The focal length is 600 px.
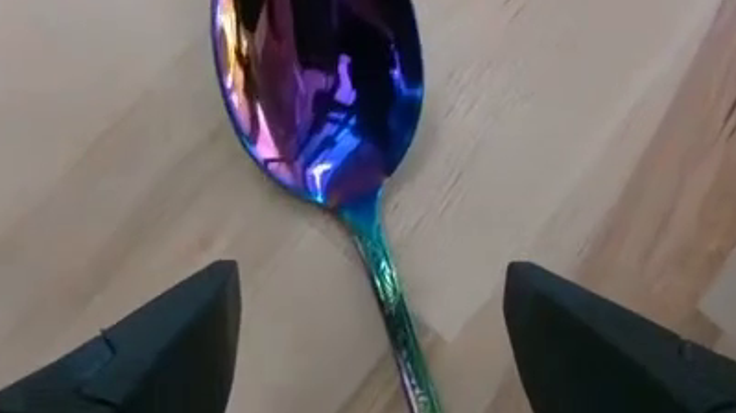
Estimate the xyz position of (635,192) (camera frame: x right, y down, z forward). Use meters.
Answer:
(0.065, -0.003, 0.150)

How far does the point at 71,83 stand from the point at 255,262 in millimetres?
53

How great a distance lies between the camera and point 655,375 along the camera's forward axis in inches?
2.68

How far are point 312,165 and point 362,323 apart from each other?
3.7 cm

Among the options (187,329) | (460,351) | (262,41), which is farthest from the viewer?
(460,351)

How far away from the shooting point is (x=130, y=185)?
0.393 ft

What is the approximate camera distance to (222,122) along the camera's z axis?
0.411 ft

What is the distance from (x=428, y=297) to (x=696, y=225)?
72mm

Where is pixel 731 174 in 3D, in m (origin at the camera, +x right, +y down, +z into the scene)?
(0.092, -0.008, 0.157)

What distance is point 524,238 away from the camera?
0.465 ft

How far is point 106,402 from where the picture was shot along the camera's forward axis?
58mm

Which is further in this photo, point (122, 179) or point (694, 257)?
point (694, 257)

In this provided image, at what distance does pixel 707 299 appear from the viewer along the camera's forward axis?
15.3cm

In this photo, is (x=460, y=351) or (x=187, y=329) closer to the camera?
(x=187, y=329)

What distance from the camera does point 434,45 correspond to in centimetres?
13.8

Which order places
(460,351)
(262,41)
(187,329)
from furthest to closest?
(460,351) → (262,41) → (187,329)

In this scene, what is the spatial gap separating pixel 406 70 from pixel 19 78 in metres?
0.078

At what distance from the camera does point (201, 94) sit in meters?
0.124

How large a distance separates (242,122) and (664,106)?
0.106 metres

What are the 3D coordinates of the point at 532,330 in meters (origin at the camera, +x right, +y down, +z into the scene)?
(0.026, 0.020, 0.097)

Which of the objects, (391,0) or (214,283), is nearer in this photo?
(214,283)

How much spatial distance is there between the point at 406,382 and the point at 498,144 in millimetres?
58

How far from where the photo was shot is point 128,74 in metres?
0.121
